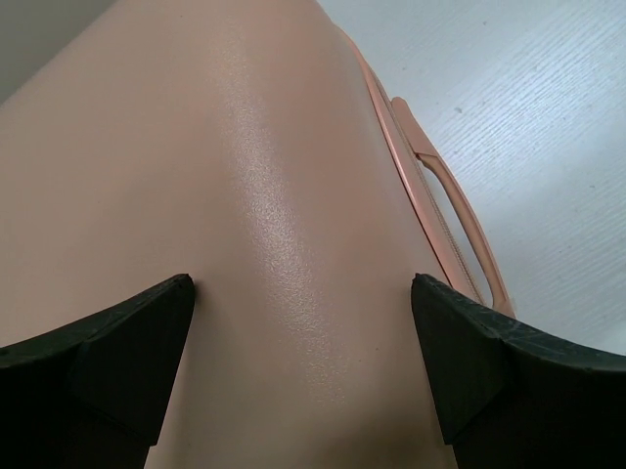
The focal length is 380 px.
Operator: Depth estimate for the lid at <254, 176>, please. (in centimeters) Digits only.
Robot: 15.6
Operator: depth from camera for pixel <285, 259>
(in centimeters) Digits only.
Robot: 14.6
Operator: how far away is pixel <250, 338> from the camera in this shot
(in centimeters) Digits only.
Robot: 14.5
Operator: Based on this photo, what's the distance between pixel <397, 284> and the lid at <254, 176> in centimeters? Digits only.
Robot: 7.1
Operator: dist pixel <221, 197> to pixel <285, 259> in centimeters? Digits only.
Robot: 4.0
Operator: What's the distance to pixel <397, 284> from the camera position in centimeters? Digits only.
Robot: 14.2
